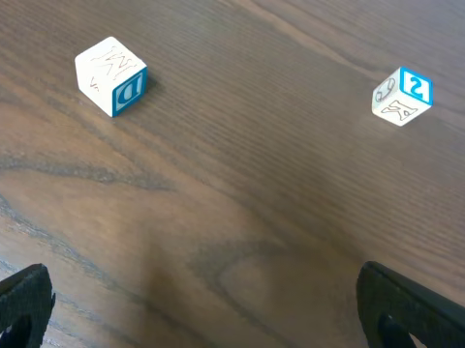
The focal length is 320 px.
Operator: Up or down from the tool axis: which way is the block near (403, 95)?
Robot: up
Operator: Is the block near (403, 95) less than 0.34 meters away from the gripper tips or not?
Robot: yep
